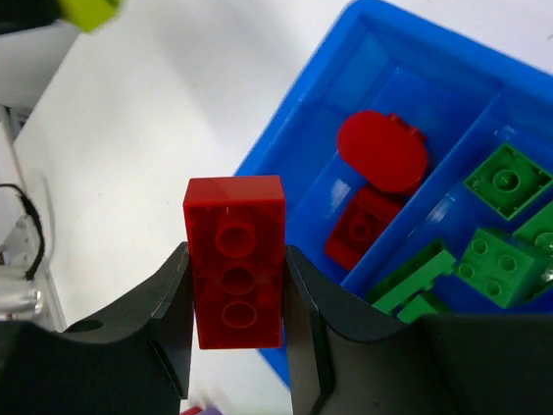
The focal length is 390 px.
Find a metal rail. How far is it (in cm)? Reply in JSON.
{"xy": [7, 125], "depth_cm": 65.6}
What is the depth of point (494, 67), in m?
0.17
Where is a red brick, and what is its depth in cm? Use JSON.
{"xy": [236, 260], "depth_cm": 12.7}
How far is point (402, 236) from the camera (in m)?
0.24
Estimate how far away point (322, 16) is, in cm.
32.0
